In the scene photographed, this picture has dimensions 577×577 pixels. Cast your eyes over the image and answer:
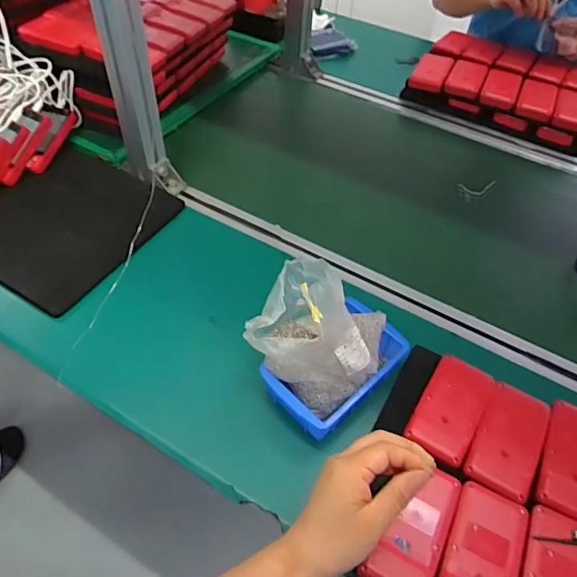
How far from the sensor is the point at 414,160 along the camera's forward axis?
3.310 ft

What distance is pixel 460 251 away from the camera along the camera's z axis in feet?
2.76

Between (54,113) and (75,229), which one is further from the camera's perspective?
(54,113)

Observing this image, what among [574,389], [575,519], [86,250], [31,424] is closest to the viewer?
[575,519]

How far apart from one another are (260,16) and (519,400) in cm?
100.5

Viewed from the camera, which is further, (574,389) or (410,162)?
(410,162)

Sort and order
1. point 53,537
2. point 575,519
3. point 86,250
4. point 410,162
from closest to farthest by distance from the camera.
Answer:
point 575,519
point 86,250
point 410,162
point 53,537

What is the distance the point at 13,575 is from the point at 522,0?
1.63m

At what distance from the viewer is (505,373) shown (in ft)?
1.94

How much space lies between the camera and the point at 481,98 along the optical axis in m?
0.91

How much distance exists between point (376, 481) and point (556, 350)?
45.9cm

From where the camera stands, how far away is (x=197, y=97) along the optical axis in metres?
0.93

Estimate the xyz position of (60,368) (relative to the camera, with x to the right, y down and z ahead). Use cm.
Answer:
(-26.2, 9.1, 56.1)

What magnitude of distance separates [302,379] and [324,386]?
2.4 cm

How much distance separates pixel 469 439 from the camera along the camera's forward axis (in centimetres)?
50.1

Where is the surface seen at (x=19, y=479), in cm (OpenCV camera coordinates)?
(-67.2, 47.7, 122.2)

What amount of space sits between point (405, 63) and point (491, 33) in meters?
0.32

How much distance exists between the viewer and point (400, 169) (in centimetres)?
102.2

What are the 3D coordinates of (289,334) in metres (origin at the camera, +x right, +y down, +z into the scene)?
(0.001, 0.051, 0.540)

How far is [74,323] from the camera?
601 mm

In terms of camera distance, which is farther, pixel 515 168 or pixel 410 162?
pixel 410 162

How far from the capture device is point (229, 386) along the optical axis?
600 mm

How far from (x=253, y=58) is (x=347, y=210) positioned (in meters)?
0.38
